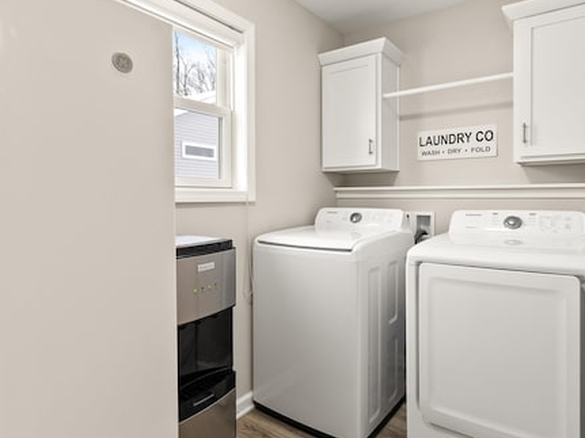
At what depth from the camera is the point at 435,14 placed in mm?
2377

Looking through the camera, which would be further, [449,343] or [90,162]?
[449,343]

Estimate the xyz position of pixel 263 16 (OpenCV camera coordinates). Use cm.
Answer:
(-16, -126, 222)

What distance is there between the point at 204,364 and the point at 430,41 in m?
2.42

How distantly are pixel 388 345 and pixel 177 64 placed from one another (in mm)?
1871

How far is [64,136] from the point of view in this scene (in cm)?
80

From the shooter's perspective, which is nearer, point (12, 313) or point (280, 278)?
point (12, 313)

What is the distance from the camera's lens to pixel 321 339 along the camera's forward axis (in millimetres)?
1865

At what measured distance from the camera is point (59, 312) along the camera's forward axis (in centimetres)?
82

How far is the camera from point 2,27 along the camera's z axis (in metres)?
0.71

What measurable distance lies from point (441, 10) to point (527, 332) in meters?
2.16

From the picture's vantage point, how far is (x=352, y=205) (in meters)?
2.82

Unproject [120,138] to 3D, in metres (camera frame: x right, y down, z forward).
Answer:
(-0.39, -0.19, 0.89)

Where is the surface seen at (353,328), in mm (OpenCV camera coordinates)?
(303, 521, 1750)

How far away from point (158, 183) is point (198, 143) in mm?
1172

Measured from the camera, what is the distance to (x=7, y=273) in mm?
747

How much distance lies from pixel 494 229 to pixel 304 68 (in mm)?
1644

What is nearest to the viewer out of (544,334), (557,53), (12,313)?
(12,313)

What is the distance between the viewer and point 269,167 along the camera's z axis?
231cm

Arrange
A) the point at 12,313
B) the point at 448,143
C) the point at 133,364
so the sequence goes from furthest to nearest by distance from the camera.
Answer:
1. the point at 448,143
2. the point at 133,364
3. the point at 12,313

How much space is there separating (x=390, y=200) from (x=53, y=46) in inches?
87.1

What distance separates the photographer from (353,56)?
2.46 m

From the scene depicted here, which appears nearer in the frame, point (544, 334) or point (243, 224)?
point (544, 334)
